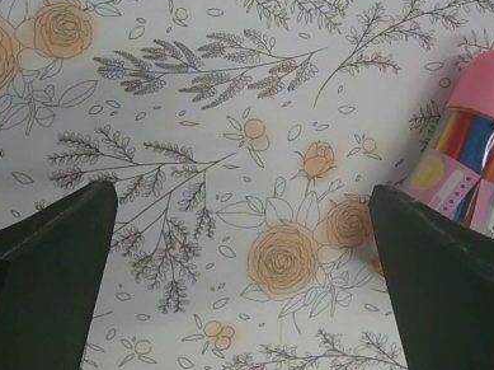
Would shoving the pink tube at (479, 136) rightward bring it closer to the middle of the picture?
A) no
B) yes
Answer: A
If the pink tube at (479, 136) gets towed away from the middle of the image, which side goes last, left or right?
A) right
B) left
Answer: B
